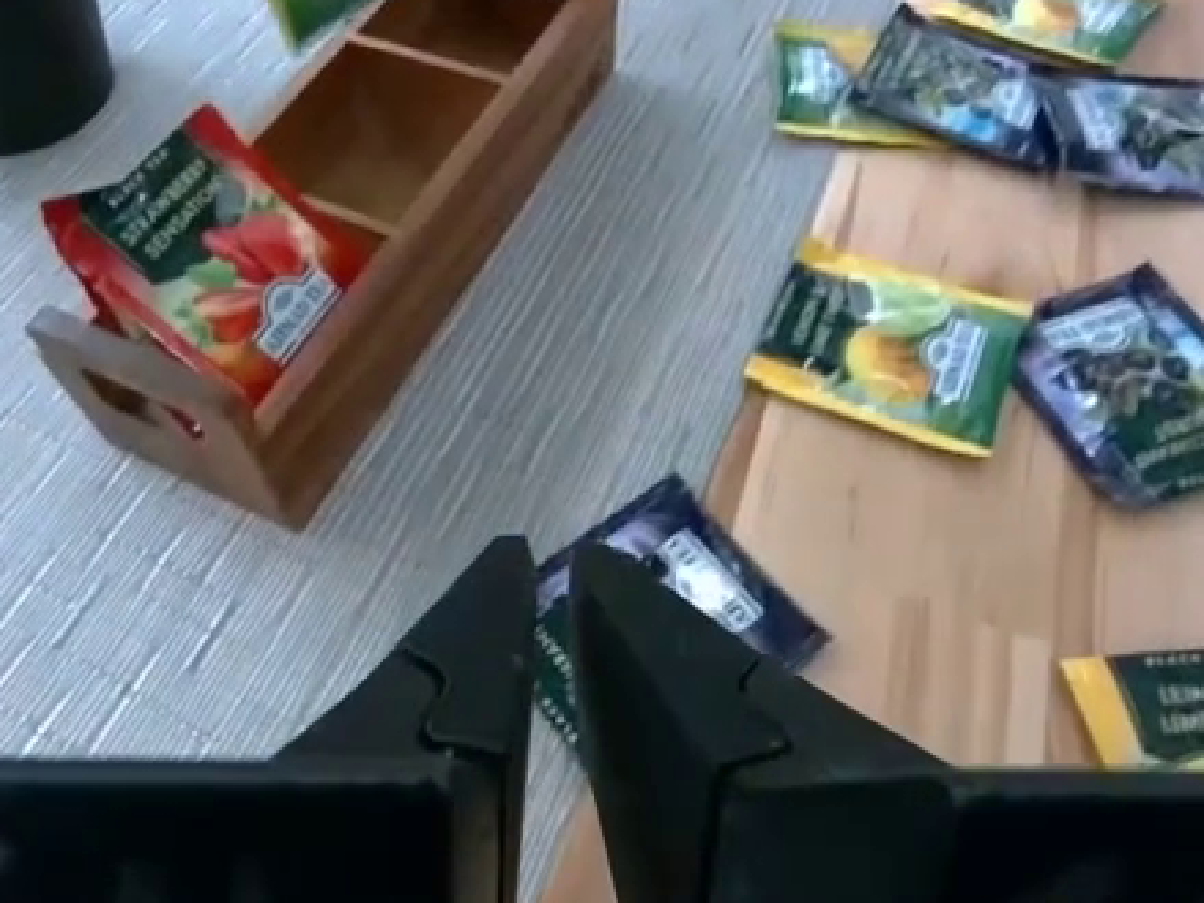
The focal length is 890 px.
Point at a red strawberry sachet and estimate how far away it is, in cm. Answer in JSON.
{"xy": [217, 264], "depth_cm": 25.3}
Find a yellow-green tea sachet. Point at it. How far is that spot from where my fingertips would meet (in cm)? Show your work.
Where the fingertips would meet: at (564, 586), depth: about 11.0 cm
Yellow-green tea sachet: at (887, 346), depth: about 29.0 cm
Ahead = object depth - fingertip depth = 29.0 - 11.0 = 18.0 cm
Right of the fingertips: about 12.3 cm
Down from the fingertips: about -4.7 cm
Distance = sqrt(ahead^2 + right^2 + down^2) = sqrt(18.0^2 + 12.3^2 + (-4.7)^2) = 22.3 cm
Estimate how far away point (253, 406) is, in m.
0.228
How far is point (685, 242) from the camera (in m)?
0.324
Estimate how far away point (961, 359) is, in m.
0.285
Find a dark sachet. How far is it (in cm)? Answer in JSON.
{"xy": [1167, 420], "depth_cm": 26.8}
